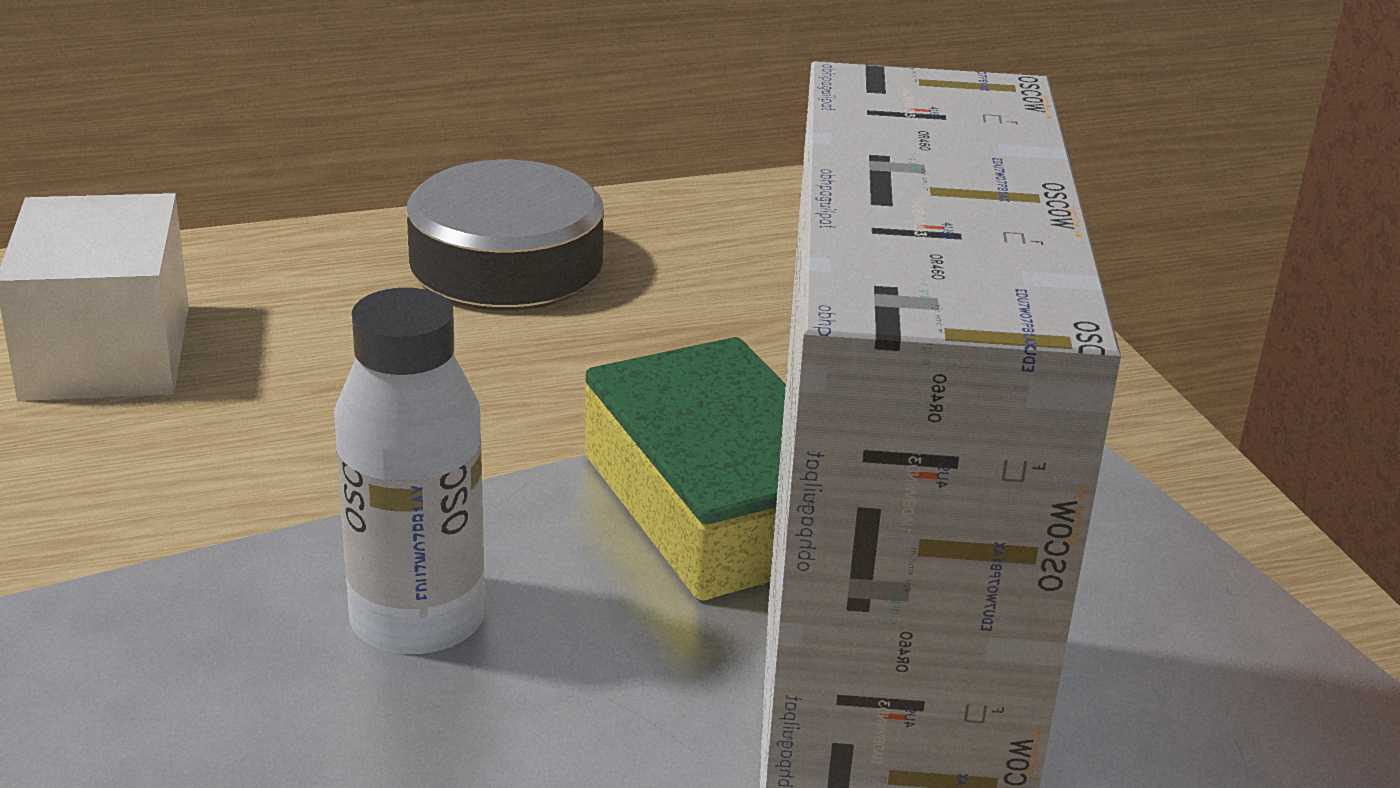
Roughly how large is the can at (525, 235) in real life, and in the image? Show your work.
Real size ~ 8.2 cm
Edge pixels: (408, 235), (602, 235)
Size in pixels = 602 - 408 = 194 px
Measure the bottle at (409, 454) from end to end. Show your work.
Real size ~ 11.9 cm
Edge pixels: (400, 288), (420, 653)
Size in pixels = sqrt((420 - 400)**2 + (653 - 288)**2) = 366 px
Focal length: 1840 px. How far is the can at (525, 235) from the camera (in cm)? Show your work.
Depth = focal length * real size / size in pixels = 1840 * 8.2 / 194 = 77.8 cm
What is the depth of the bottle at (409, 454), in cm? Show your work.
Depth = focal length * real size / size in pixels = 1840 * 11.9 / 366 = 59.8 cm
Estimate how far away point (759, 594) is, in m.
0.622
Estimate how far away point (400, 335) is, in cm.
53.5
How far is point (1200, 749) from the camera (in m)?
0.566
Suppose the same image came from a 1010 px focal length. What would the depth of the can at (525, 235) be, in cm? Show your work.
Depth = focal length * real size / size in pixels = 1010 * 8.2 / 194 = 42.7 cm
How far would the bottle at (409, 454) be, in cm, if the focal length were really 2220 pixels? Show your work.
Depth = focal length * real size / size in pixels = 2220 * 11.9 / 366 = 72.2 cm
